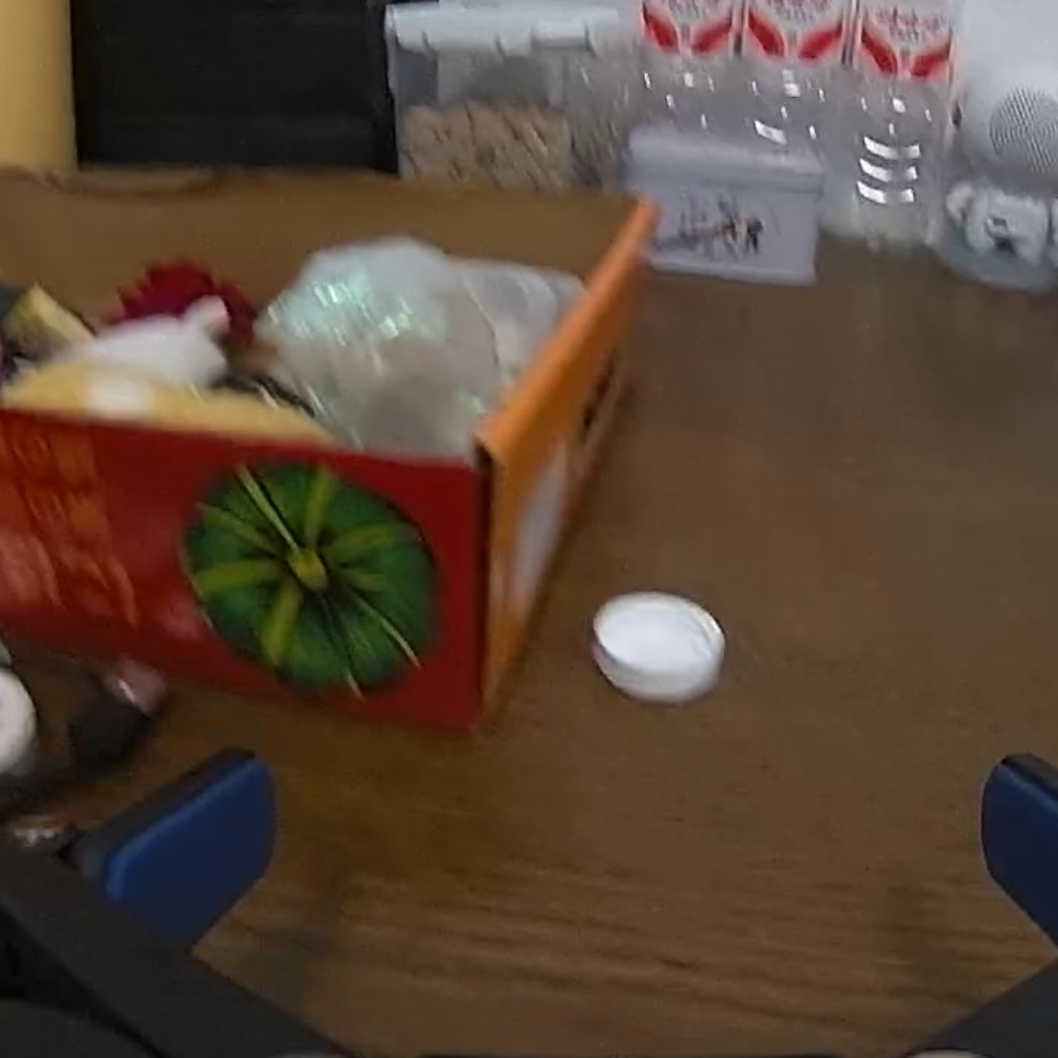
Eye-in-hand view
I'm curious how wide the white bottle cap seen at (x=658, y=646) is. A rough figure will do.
0.03 m
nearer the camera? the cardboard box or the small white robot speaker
the cardboard box
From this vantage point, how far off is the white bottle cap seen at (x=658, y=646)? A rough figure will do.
0.26 m
